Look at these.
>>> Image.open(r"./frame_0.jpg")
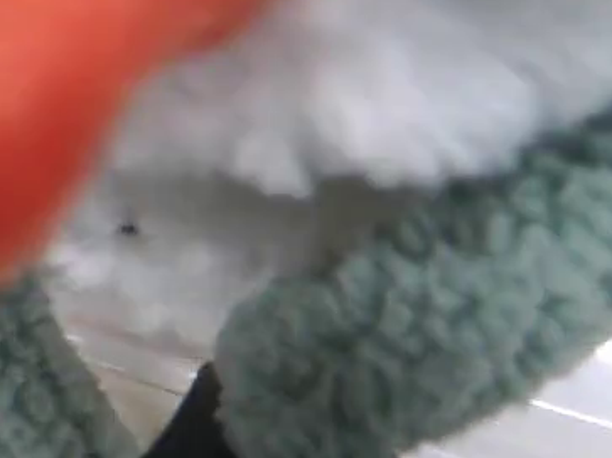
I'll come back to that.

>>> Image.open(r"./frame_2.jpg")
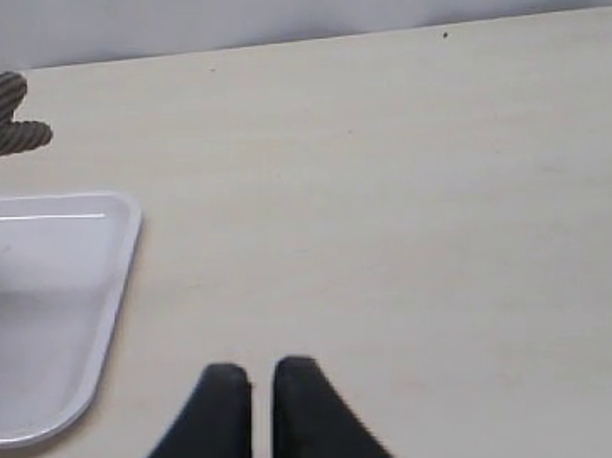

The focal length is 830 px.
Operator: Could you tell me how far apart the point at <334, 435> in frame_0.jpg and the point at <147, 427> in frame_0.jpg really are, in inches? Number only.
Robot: 4.2
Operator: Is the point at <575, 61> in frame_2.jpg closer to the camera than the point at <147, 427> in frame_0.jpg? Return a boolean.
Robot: false
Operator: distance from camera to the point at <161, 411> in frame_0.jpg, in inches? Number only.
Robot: 7.4
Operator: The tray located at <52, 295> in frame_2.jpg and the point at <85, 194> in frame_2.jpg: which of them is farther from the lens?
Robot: point at <85, 194> in frame_2.jpg
